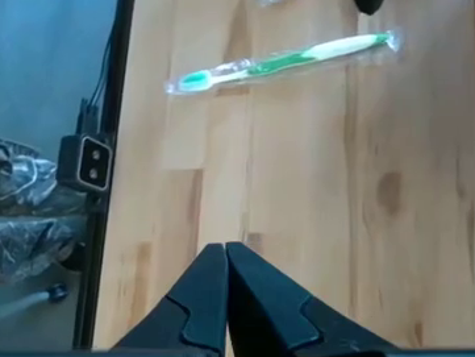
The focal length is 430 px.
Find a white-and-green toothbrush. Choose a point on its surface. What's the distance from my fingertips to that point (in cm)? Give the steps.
Where the fingertips would meet: at (231, 257), depth ≈ 10.9 cm
White-and-green toothbrush: at (203, 79), depth ≈ 41.0 cm
Ahead = object depth − fingertip depth = 41.0 − 10.9 = 30.1 cm
Right of the fingertips ≈ 0.2 cm
Down from the fingertips ≈ -11.9 cm
Total distance = √(ahead² + right² + down²) = √(30.1² + 0.2² + (-11.9)²) = 32.4 cm
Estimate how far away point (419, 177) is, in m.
0.33
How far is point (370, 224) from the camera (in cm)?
33.3
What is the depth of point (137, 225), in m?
0.40
